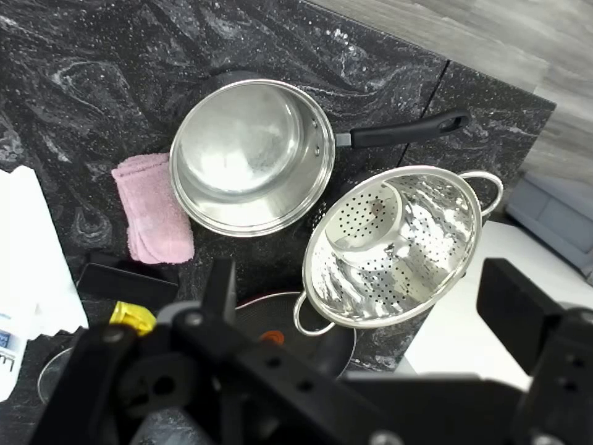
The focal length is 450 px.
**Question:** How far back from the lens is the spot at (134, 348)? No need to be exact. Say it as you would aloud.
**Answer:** one hundred four millimetres

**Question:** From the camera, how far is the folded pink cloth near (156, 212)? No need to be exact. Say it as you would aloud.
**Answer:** five hundred forty-four millimetres

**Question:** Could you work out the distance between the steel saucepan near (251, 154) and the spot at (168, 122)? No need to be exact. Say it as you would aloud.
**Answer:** one hundred eight millimetres

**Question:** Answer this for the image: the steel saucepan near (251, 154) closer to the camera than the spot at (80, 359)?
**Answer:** no

